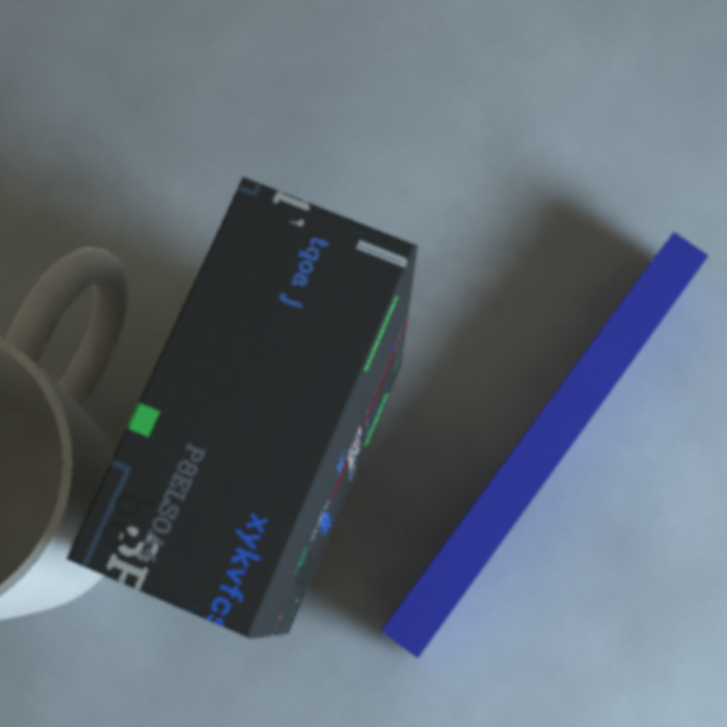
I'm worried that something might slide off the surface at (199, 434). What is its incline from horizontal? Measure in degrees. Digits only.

0

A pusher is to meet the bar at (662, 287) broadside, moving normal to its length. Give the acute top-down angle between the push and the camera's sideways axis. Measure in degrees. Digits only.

37

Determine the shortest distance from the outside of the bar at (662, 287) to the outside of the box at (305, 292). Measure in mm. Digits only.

26

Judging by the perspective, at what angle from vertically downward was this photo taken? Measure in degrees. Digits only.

12

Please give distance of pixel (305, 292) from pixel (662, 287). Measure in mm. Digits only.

147

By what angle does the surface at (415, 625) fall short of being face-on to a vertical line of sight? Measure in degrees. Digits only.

0

